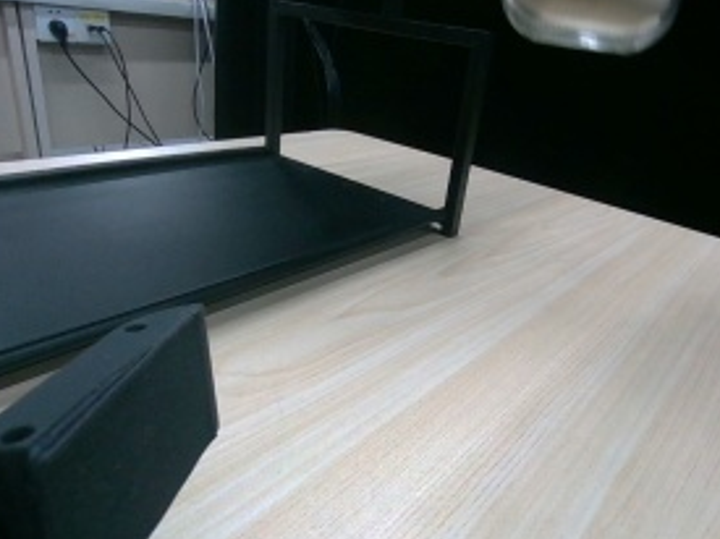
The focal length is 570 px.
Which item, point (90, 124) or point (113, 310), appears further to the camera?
point (90, 124)

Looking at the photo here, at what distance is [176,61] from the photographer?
1.729 meters

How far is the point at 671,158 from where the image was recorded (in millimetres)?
958

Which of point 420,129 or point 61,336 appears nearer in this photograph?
point 61,336

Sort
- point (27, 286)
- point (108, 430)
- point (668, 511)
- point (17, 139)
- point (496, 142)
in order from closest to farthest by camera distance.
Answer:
point (108, 430), point (668, 511), point (27, 286), point (496, 142), point (17, 139)

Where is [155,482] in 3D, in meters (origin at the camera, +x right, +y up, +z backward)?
(-0.026, -0.028, -0.078)

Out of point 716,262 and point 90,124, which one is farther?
point 90,124

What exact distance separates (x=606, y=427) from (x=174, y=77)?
1.757 meters

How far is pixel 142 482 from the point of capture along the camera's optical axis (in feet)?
0.246

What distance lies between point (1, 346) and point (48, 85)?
1.523 meters

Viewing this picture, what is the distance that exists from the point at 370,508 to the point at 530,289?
19.9cm

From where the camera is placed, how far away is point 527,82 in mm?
1108

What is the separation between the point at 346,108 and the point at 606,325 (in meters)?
1.272

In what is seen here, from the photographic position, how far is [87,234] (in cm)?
33.6

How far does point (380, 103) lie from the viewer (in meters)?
1.401

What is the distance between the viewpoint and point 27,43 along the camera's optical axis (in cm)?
147.0

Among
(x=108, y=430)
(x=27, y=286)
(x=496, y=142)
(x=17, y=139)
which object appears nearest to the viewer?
(x=108, y=430)

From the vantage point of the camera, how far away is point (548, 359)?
0.880ft

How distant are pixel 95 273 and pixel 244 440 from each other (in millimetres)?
138

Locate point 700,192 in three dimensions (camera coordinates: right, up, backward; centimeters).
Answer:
(60.3, 13.8, -93.8)

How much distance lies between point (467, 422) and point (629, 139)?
950 millimetres

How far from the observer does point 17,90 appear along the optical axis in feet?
4.888

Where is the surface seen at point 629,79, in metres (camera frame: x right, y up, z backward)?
(0.487, 0.344, -0.976)
